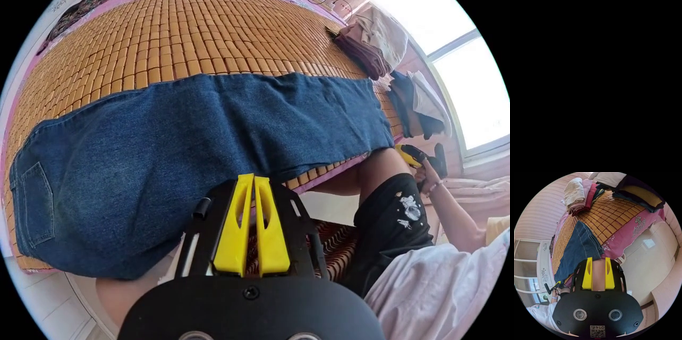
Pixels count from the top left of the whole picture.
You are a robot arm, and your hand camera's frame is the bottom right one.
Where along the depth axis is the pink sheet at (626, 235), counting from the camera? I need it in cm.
18.1
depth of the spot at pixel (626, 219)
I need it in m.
0.134
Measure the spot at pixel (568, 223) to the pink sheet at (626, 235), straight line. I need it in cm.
65.7
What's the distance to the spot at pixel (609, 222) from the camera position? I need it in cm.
17.2
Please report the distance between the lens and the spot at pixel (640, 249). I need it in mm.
489
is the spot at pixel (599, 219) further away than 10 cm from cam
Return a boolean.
true
